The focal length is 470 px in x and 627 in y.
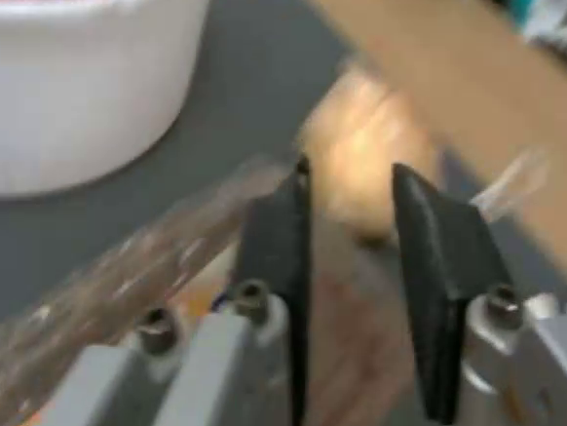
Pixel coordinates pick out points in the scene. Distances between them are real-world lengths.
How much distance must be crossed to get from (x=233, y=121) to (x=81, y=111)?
0.356ft

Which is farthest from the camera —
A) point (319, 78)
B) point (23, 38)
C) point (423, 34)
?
point (423, 34)

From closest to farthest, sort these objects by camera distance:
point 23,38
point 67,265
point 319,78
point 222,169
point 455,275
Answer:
point 455,275 → point 23,38 → point 67,265 → point 222,169 → point 319,78

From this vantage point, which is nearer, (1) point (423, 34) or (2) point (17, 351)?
(2) point (17, 351)

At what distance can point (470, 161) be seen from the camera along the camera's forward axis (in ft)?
1.176

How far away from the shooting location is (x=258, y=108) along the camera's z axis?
0.330 m

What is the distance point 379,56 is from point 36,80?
29.0 cm

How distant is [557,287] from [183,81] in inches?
10.16

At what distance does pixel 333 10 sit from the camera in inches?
17.38

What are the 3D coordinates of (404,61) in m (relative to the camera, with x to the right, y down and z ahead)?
(0.110, -0.103, 0.420)

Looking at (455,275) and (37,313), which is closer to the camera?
(455,275)

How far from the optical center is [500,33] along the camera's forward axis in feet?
1.680

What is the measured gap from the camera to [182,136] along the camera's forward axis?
30.0 cm

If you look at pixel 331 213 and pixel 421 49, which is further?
pixel 421 49

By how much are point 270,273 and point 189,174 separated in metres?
0.198

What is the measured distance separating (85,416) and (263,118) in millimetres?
269

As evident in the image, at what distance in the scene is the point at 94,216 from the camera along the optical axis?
0.253 meters

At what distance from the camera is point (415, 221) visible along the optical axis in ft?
0.355

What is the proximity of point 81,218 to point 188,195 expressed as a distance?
0.055 metres

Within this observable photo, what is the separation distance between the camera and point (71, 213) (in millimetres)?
252

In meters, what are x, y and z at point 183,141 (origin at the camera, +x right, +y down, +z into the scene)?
(-0.061, -0.033, 0.297)

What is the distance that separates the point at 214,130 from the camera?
310 millimetres

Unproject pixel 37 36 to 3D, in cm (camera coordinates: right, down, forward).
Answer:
(-9.5, -5.2, 19.1)
